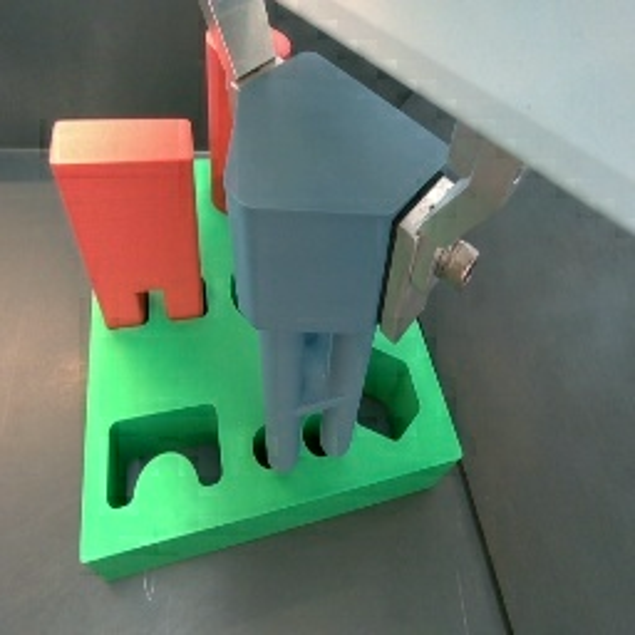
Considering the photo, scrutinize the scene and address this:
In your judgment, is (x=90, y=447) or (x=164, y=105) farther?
(x=164, y=105)

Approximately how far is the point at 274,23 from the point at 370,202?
32.7 cm

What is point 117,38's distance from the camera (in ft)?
1.121

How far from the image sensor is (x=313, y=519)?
0.861 ft

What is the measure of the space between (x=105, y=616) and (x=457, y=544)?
0.235 metres

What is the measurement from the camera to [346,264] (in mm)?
118

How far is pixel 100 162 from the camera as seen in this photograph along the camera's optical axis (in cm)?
17.8

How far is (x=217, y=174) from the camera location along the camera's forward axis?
296 mm

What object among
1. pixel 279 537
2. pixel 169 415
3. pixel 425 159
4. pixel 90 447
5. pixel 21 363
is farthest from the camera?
pixel 21 363

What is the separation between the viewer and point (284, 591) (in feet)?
0.816

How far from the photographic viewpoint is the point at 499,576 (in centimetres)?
26.6

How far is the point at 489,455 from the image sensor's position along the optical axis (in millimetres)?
290

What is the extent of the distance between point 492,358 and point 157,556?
0.261 metres

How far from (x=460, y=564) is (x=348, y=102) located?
25.3cm

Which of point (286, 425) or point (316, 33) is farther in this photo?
point (316, 33)

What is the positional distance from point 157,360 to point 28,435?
0.103m

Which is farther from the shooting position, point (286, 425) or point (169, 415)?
point (169, 415)

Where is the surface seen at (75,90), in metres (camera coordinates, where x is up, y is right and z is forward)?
(0.159, -0.219, 0.358)

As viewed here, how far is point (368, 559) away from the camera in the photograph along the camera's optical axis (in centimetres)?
26.6

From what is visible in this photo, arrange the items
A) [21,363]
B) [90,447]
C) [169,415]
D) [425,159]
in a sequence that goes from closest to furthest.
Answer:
1. [425,159]
2. [90,447]
3. [169,415]
4. [21,363]

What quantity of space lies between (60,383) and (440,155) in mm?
286

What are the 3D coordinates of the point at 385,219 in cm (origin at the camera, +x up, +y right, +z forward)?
(2.0, 2.1, 10.7)

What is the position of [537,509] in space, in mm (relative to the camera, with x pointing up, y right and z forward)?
(-99, 155, 262)
